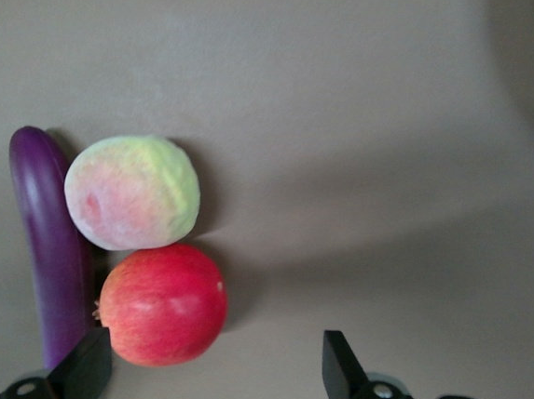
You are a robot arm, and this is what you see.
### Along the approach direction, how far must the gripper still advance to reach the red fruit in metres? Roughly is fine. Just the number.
0.04

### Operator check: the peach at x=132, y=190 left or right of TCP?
left

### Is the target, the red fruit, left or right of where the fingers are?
left

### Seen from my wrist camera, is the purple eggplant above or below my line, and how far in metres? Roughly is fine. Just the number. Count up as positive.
+0.02

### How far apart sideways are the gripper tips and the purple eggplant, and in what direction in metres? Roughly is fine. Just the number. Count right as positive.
-0.11

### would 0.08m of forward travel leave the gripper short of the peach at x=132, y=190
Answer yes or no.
no

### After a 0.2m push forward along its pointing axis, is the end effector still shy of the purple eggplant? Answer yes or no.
no

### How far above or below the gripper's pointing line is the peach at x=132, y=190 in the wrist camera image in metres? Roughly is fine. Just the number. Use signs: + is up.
+0.06

